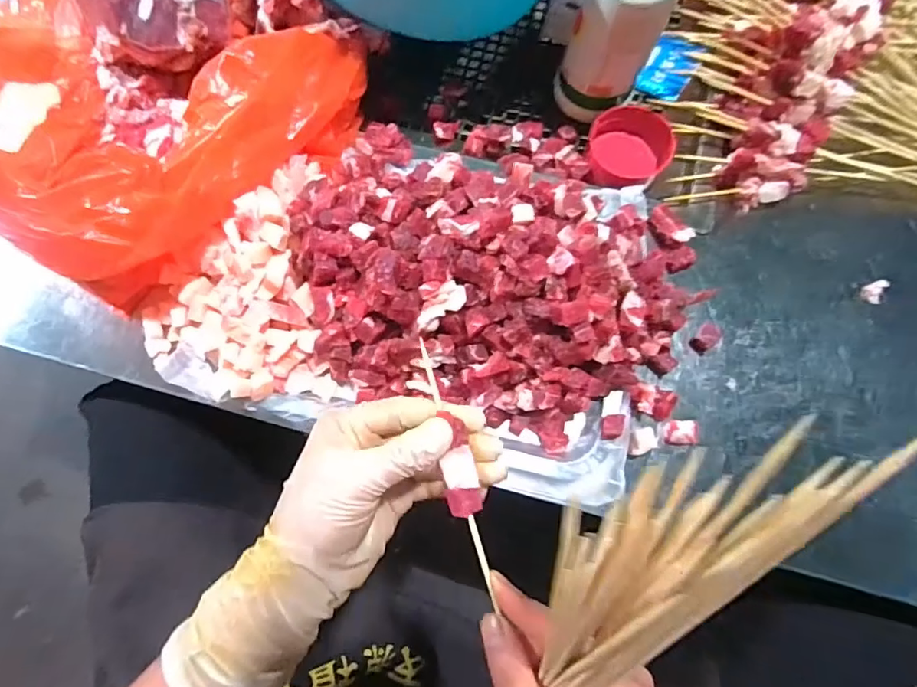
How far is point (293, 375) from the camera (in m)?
0.32
